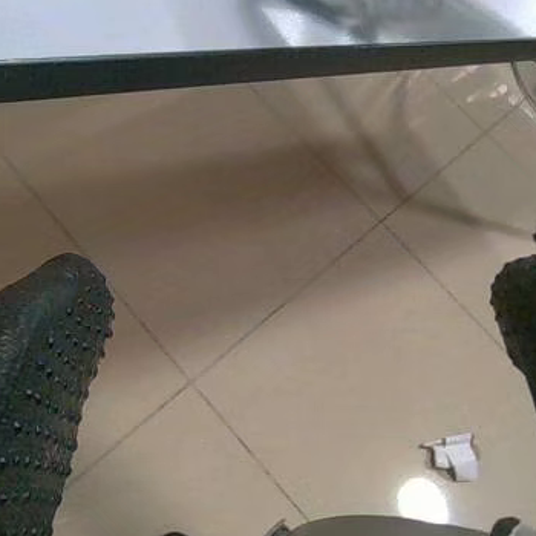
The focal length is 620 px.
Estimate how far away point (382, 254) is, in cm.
116.0
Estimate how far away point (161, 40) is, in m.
0.18
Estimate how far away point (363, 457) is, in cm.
93.4
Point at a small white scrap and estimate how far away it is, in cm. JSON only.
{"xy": [454, 455], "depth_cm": 98.4}
